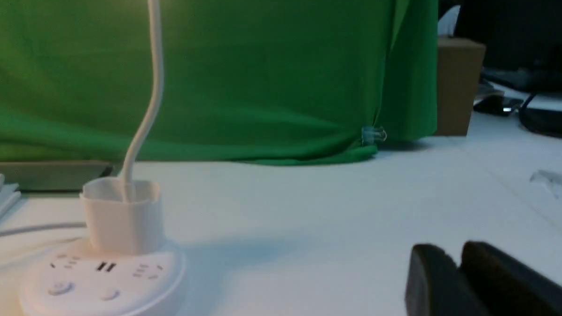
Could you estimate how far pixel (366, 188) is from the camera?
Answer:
The camera is 57.9 cm from pixel (366, 188).
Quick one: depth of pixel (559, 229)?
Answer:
48.8 cm from the camera.
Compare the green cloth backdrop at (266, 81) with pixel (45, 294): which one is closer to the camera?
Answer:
Pixel (45, 294), it seems.
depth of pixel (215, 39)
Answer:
Depth: 60.9 cm.
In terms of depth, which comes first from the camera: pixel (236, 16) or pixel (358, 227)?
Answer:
pixel (358, 227)
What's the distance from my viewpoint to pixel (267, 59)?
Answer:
Estimated at 62.1 cm.
